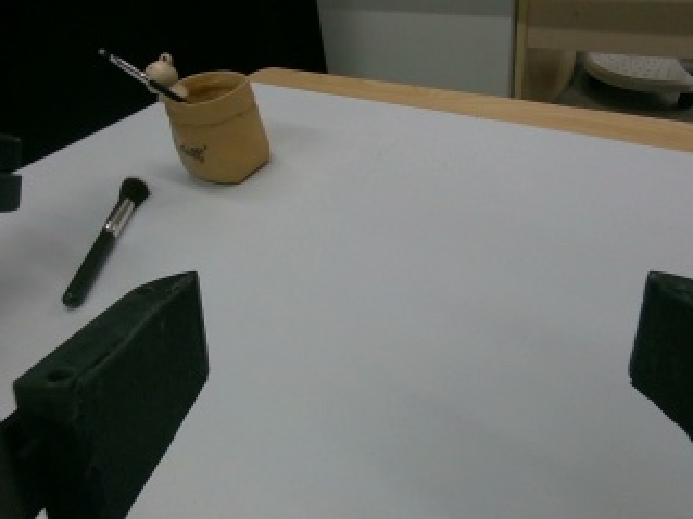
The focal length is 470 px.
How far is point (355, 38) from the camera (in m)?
1.652
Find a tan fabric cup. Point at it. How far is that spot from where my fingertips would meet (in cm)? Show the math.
Where the fingertips would meet: at (412, 296), depth ≈ 11.2 cm
Tan fabric cup: at (218, 127), depth ≈ 38.5 cm
Forward = object depth - fingertip depth = 38.5 - 11.2 = 27.3 cm
Right of the fingertips ≈ -13.6 cm
Down from the fingertips ≈ -11.9 cm
Total distance = √(forward² + right² + down²) = √(27.3² + (-13.6)² + (-11.9)²) = 32.7 cm
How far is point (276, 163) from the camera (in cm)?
44.1
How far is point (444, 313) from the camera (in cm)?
27.5
